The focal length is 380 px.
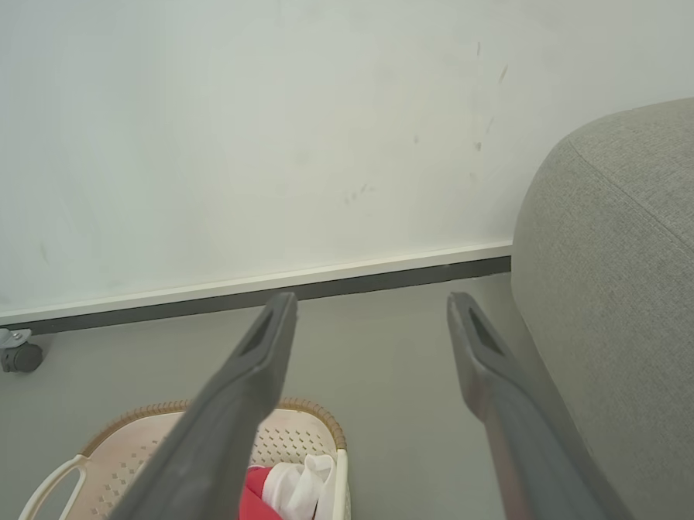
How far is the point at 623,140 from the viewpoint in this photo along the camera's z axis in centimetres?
32.1

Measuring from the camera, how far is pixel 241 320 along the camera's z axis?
2.441ft

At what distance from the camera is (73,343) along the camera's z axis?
0.80m

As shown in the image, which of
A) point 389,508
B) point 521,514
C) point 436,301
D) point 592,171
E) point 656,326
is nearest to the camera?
point 521,514

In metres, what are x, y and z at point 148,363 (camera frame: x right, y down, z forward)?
(-0.358, 0.188, 0.711)

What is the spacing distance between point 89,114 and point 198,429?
25.23 inches

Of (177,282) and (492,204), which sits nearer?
(492,204)

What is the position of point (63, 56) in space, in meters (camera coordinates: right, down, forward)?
(-0.363, -0.261, 0.533)

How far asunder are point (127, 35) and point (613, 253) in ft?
1.96

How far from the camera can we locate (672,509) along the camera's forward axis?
0.679 feet

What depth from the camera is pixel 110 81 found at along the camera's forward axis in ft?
1.80

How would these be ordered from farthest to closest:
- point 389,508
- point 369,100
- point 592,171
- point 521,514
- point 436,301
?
point 436,301, point 369,100, point 389,508, point 592,171, point 521,514

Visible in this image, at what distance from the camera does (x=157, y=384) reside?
66.7cm

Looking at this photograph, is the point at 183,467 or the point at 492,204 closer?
the point at 183,467

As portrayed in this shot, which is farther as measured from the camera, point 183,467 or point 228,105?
point 228,105

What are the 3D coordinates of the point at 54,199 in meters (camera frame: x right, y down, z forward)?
(-0.467, -0.096, 0.656)

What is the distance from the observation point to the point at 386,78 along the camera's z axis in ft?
1.71

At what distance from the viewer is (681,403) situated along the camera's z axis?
0.20 meters

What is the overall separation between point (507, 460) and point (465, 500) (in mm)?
446

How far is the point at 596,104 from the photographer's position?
0.51m

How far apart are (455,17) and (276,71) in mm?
233

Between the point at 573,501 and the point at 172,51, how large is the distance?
2.010ft

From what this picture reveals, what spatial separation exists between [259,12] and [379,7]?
143 millimetres
